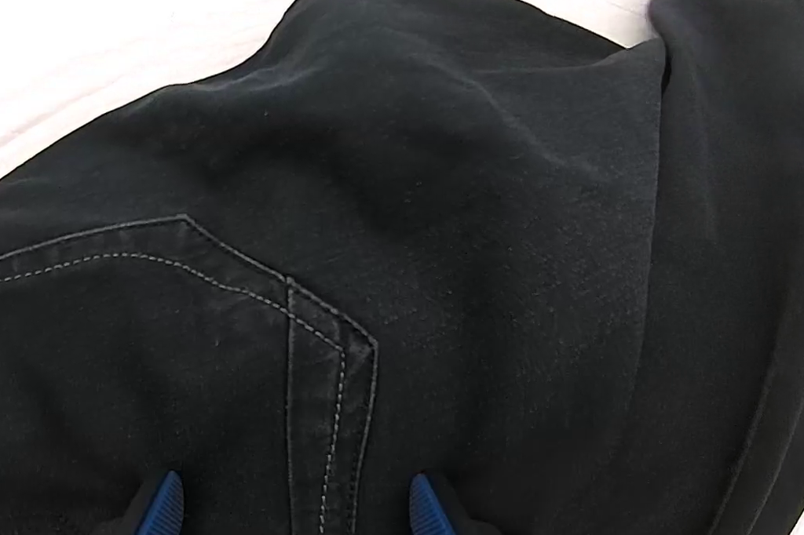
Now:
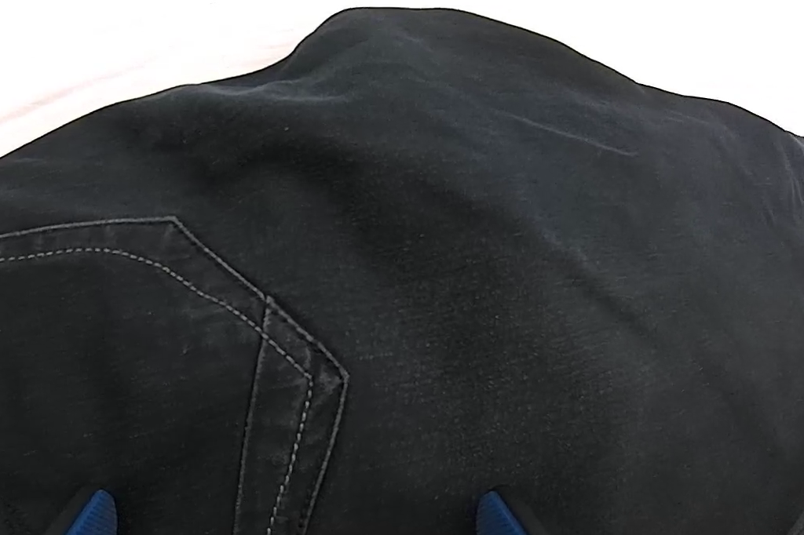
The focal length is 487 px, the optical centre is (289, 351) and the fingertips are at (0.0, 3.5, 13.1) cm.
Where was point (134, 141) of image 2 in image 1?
[132, 151]
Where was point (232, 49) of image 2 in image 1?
[202, 51]
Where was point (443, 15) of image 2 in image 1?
out of view
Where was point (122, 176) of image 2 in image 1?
[122, 183]
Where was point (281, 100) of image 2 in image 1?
[262, 87]
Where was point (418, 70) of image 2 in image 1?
[384, 22]
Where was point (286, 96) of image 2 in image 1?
[267, 82]
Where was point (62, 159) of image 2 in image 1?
[59, 175]
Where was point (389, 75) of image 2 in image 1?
[354, 34]
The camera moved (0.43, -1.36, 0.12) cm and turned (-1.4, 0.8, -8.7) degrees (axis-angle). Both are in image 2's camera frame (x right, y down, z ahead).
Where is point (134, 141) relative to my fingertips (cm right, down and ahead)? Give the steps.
Same point in image 1: (132, 151)
Lens distortion: too large to triangulate
Estimated depth ≈ 14.2 cm
Right of the camera ≈ -5.0 cm
Down from the camera ≈ -6.8 cm
From the fingertips = (right, down, depth) - fingertips = (-5.0, -6.8, 14.2) - (0.0, 3.5, 13.1) = (-5.0, -10.3, 1.1) cm
Between the fingers? no
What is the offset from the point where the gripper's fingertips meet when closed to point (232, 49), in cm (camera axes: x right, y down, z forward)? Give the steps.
Same point in image 1: (202, 51)
Lens distortion: too large to triangulate
Estimated depth ≈ 19.7 cm
Right of the camera ≈ -2.7 cm
Down from the camera ≈ -14.3 cm
From the fingertips = (right, down, depth) - fingertips = (-2.7, -14.3, 19.7) - (0.0, 3.5, 13.1) = (-2.7, -17.8, 6.6) cm
Between the fingers? no
